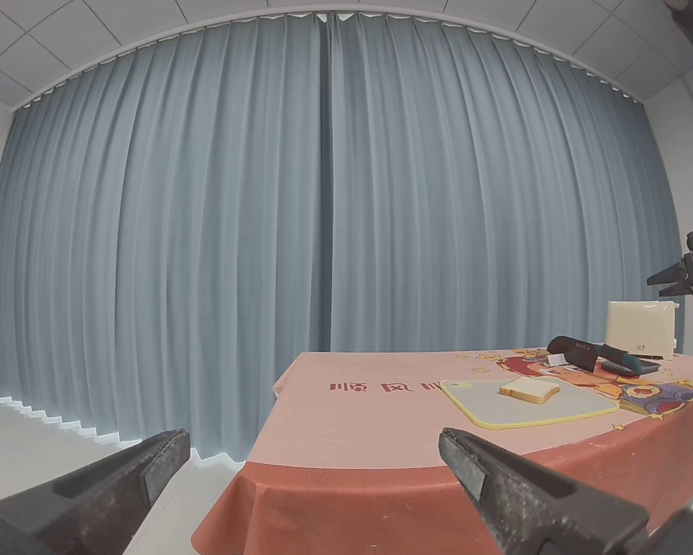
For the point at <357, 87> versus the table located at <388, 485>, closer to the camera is the table located at <388, 485>.
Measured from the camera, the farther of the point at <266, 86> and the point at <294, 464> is the point at <266, 86>.
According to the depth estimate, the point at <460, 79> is 1.46 m from the camera.
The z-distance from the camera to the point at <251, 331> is 1.25 m.
